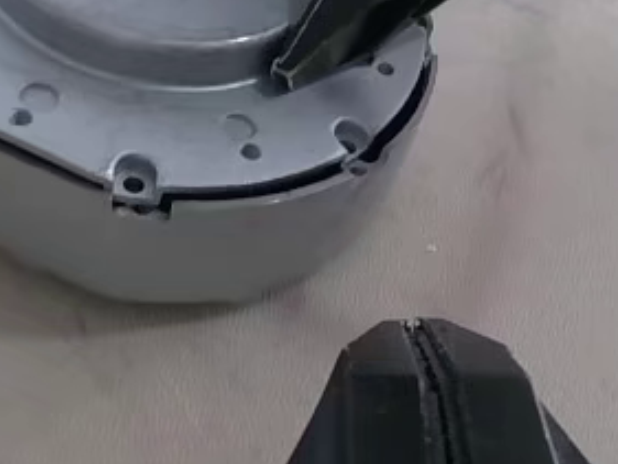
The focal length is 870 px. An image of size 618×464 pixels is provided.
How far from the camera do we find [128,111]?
126mm

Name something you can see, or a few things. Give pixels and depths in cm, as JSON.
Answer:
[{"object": "grey motor housing", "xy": [137, 196], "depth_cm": 12.0}]

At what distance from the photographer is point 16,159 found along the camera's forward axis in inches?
4.75

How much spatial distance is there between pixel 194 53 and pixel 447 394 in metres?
0.074

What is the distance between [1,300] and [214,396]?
4.0cm

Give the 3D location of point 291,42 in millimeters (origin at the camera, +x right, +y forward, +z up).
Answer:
(-3, 131, 28)

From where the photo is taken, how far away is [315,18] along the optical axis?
0.424ft

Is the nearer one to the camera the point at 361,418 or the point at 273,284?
the point at 361,418

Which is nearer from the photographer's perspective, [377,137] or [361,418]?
[361,418]

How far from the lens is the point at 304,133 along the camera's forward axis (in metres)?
0.130

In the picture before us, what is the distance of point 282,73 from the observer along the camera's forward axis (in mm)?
130

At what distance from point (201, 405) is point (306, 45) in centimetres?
5.9

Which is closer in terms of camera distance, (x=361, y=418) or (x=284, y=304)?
(x=361, y=418)

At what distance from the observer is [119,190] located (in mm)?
120

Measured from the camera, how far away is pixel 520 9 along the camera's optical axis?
0.718ft

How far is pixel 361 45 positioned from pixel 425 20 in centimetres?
1.8

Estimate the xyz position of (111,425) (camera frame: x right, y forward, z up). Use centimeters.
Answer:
(-3.1, 13.5, -3.0)

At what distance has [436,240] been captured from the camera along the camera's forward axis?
0.555 feet
